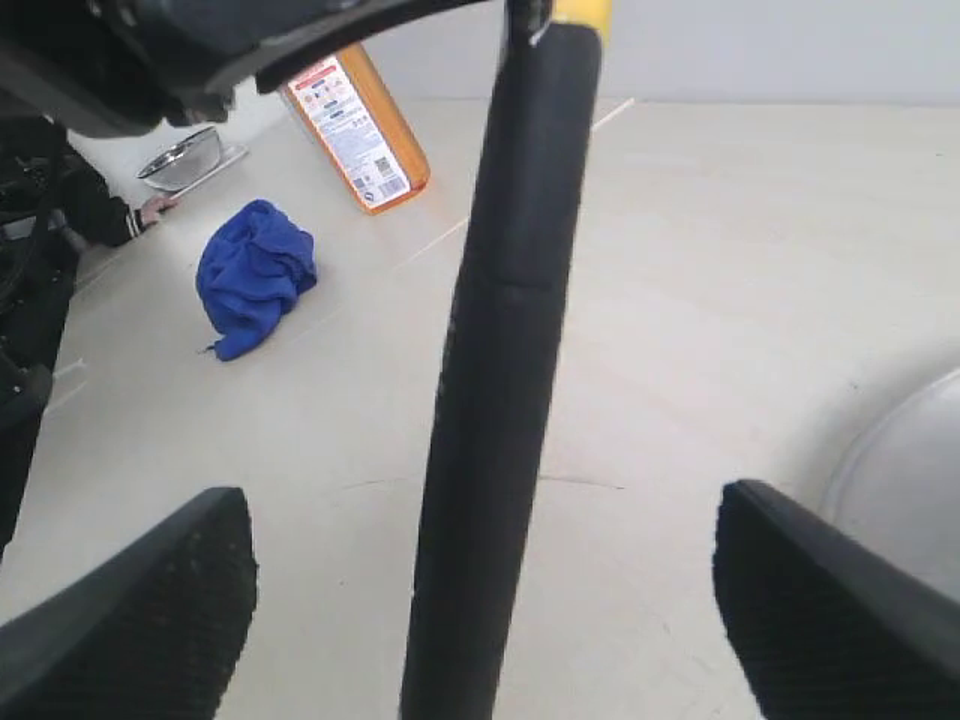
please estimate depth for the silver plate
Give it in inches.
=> 10.7
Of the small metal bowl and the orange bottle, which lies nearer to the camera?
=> orange bottle
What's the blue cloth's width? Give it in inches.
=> 5.5
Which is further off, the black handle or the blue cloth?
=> blue cloth
